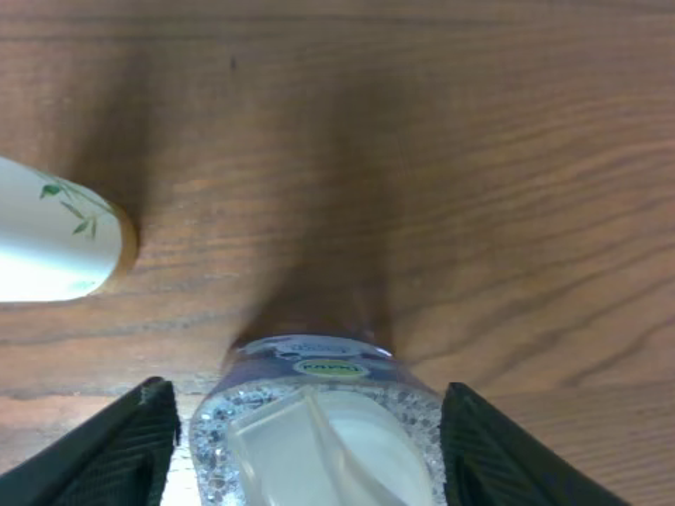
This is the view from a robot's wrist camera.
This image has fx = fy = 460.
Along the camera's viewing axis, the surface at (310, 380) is twelve centimetres out.
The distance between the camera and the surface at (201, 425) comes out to twelve centimetres.
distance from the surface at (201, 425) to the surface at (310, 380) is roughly three centimetres
